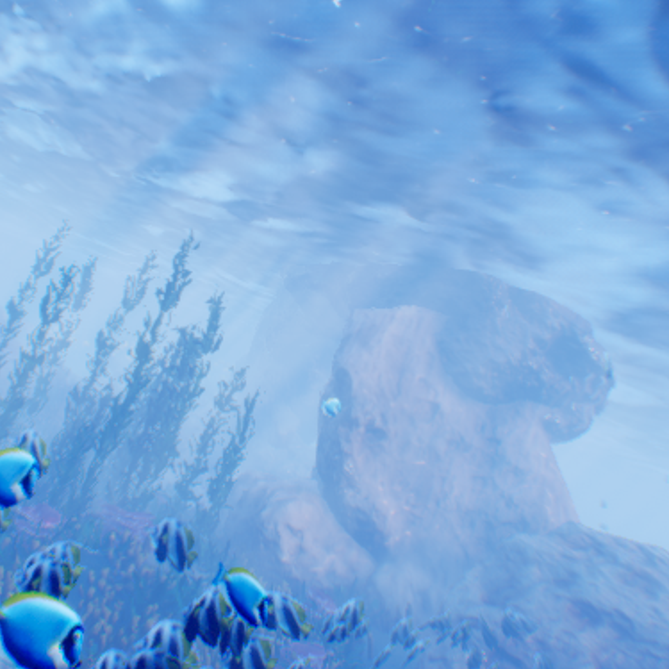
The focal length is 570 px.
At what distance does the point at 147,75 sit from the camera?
15195mm

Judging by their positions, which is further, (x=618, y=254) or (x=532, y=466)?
(x=532, y=466)

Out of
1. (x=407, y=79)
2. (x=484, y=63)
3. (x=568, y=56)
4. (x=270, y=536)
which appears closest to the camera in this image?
(x=568, y=56)

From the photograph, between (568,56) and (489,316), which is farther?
(489,316)

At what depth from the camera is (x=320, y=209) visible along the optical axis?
70.1 feet

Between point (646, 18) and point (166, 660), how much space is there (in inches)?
408

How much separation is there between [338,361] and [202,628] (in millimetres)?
14243

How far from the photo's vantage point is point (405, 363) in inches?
820

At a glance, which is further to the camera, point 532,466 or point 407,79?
point 532,466

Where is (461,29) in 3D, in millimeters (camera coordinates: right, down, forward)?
(2231, -5476, 9849)

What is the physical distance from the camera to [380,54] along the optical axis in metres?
11.2

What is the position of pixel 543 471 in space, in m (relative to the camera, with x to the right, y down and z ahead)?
(6.70, 4.31, 20.30)

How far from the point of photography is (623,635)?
13.9m

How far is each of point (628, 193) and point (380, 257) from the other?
479 inches

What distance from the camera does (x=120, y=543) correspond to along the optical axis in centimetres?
1309

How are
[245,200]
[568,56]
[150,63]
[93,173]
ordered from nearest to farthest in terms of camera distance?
[568,56] → [150,63] → [245,200] → [93,173]

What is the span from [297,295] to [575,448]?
166 feet

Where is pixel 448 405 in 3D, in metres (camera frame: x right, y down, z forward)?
(3.79, 2.28, 20.60)

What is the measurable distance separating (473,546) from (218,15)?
16.6 metres

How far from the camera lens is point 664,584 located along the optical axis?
15144 mm

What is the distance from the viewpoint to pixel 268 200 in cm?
2234

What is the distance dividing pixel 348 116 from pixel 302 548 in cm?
1189

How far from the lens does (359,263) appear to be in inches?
1050
